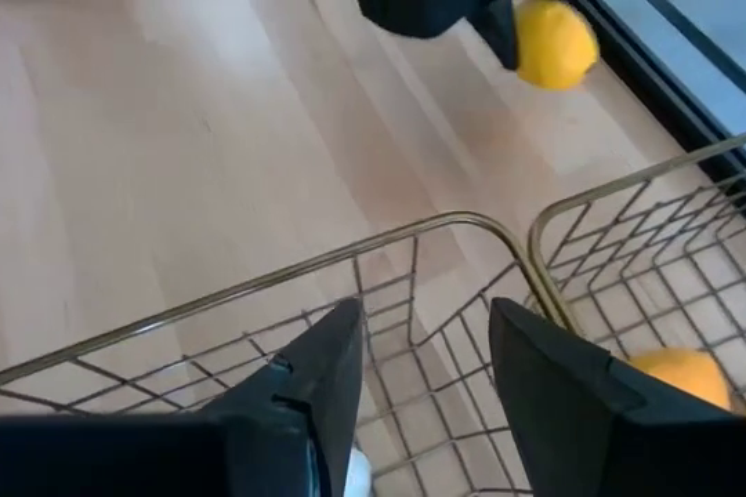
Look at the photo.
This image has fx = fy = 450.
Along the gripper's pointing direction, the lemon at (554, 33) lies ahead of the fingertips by 23.1 cm.
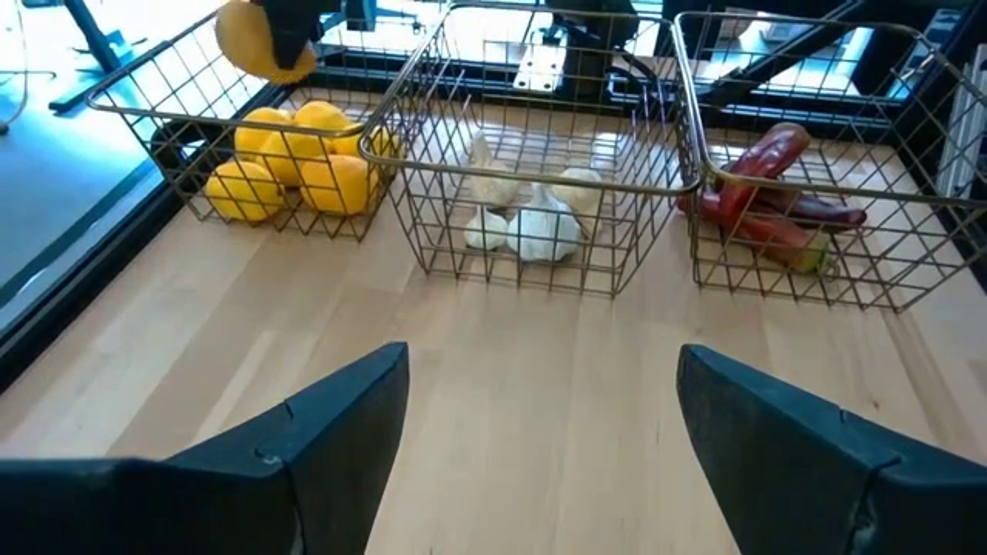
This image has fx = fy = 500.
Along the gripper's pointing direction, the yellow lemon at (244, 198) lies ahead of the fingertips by 32.8 cm.
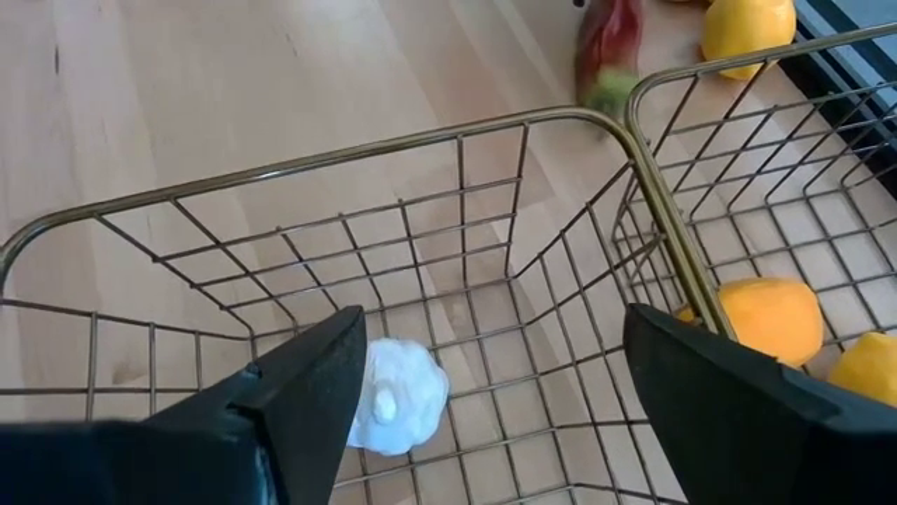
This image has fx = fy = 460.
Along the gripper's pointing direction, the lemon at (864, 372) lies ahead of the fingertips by 9.3 cm.
